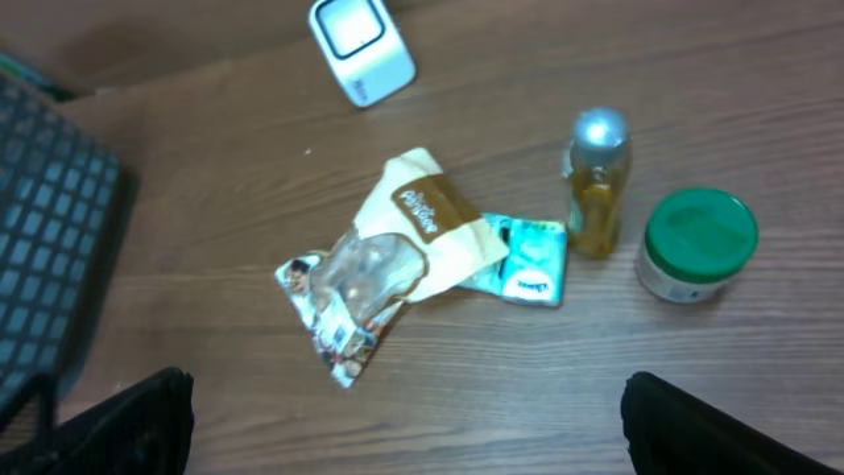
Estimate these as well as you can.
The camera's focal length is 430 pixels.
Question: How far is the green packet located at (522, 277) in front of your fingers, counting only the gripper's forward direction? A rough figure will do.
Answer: 26 cm

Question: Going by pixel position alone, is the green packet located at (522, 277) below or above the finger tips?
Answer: Above

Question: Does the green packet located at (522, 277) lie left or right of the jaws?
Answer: Right

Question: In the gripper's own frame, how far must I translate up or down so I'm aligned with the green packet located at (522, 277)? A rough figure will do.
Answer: 12 cm down

